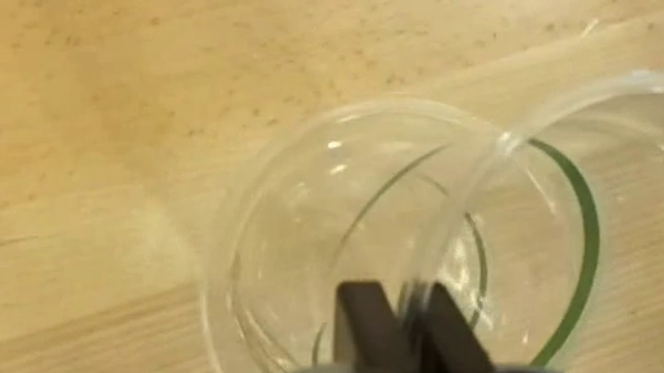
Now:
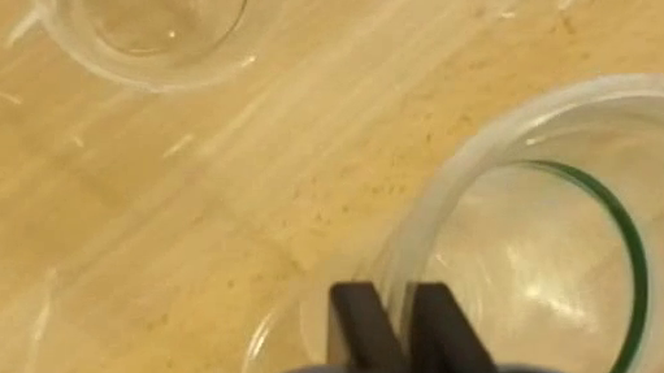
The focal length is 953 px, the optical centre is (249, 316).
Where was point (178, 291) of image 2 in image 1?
out of view
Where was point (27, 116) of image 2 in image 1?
out of view
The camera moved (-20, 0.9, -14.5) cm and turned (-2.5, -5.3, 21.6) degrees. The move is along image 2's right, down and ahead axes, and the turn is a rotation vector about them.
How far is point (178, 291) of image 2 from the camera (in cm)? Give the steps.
Match in image 1: out of view, so can't triangulate
Estimated depth: about 43.9 cm
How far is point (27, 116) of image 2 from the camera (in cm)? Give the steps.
Match in image 1: out of view, so can't triangulate
Estimated depth: about 42.2 cm
